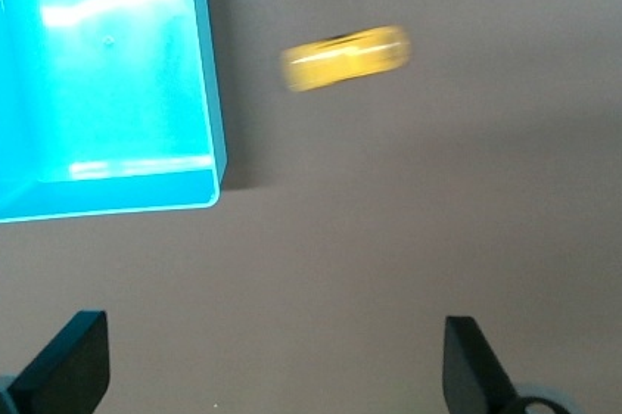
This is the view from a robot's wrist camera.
> Planning a pinch grasp on the car: how wide is it in m?
Roughly 0.045 m.
> Estimate the distance from the camera to the car. (Unit: m)
Roughly 0.608 m.
> What's the overall length of the car in m?
Roughly 0.137 m.
